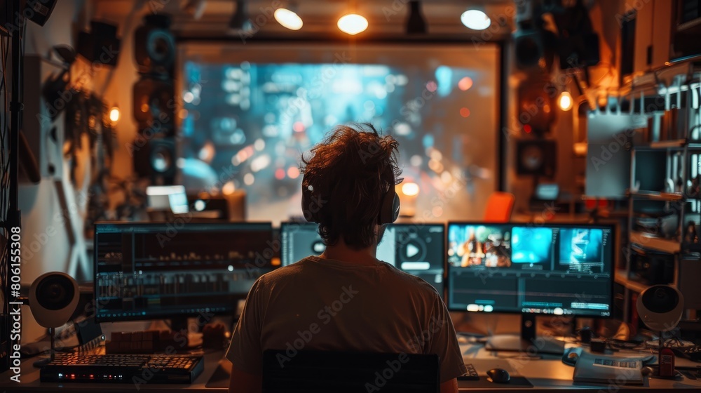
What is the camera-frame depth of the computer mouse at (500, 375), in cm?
202.3
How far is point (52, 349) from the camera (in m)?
2.146
